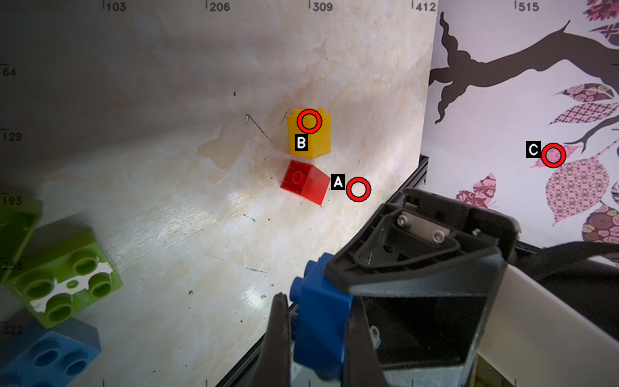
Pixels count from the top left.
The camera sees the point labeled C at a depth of 20 inches.
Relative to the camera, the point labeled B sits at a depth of 8 inches.
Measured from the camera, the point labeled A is 15 inches away.
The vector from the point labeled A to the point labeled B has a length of 8 inches.
